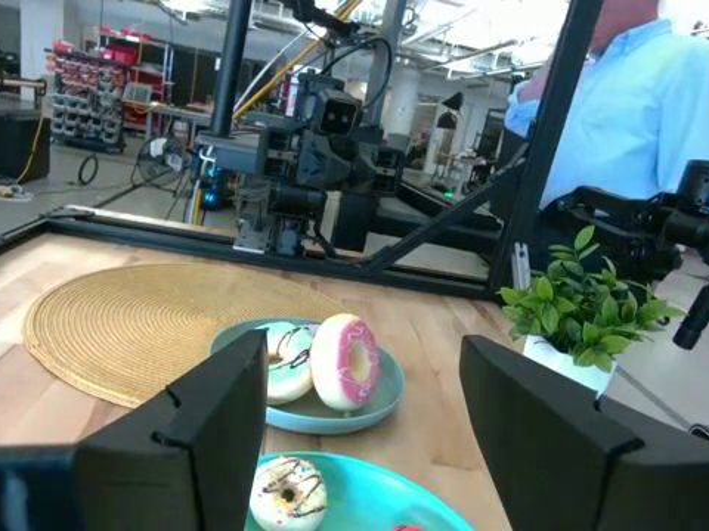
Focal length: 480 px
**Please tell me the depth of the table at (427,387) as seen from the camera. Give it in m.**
~0.504 m.

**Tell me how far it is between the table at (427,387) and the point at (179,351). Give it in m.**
~0.255 m.

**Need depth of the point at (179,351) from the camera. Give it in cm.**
~45.9 cm.

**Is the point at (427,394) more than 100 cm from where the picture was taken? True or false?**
False.

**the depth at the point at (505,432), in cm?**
~8.8 cm.

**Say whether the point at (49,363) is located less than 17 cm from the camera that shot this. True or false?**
False.

